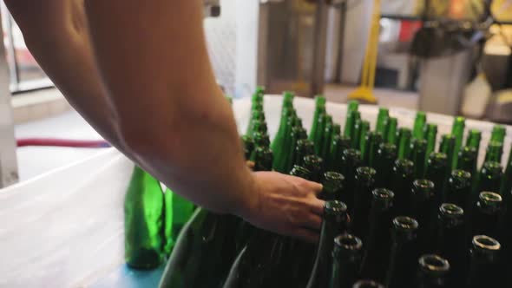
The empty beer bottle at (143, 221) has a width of 0.07 m.
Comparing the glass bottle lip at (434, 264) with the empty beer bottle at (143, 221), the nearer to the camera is the glass bottle lip.
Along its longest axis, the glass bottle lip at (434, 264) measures 0.03 m.
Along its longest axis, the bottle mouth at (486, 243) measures 0.03 m.
